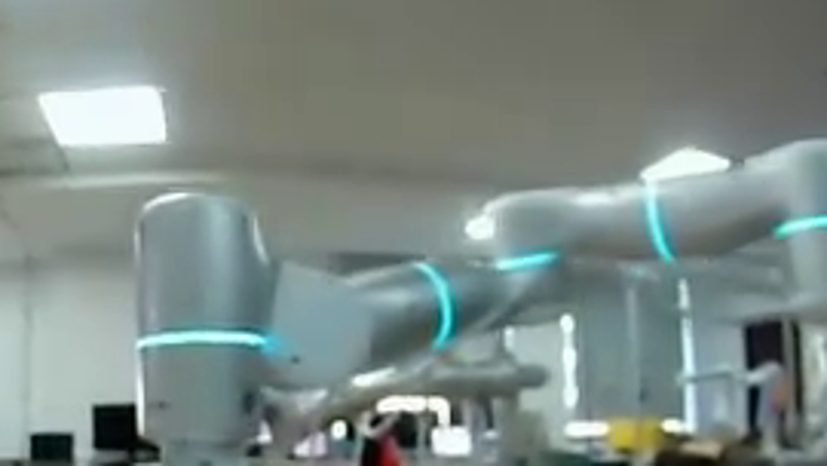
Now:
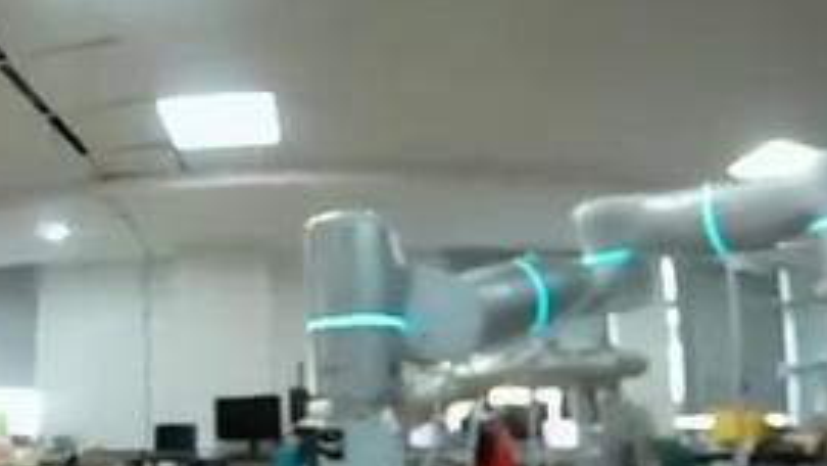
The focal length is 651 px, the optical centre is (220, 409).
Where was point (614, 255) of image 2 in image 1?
[534, 259]
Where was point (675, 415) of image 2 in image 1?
[568, 421]
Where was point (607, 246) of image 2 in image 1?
[527, 249]
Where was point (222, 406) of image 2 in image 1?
[99, 413]
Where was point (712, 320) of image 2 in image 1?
[609, 329]
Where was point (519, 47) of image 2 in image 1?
[422, 47]
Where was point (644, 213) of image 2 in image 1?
[576, 210]
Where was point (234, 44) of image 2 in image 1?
[123, 34]
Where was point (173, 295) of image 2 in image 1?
[53, 299]
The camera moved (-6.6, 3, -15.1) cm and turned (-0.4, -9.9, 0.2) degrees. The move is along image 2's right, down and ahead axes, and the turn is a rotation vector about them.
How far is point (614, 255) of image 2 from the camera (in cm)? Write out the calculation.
Match in image 1: (534, 259)
Lens distortion: too large to triangulate
Estimated depth ~ 75.1 cm
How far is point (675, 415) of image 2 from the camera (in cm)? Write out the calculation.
Match in image 1: (568, 421)
Lens distortion: too large to triangulate
Estimated depth ~ 406.0 cm
